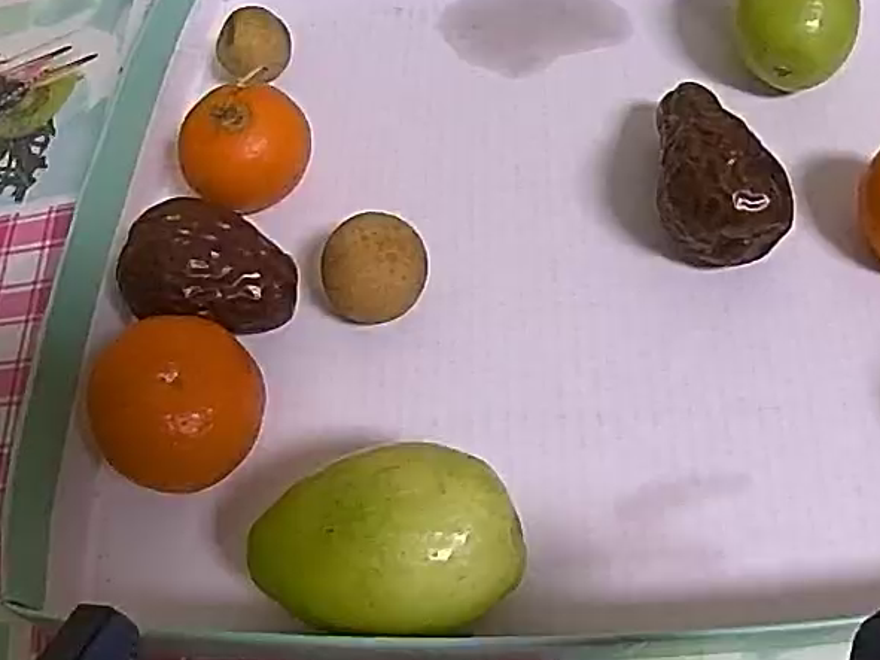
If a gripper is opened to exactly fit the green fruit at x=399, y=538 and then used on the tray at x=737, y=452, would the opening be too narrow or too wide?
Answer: Too narrow
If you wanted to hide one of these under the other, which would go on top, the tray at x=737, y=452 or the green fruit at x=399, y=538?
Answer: The tray
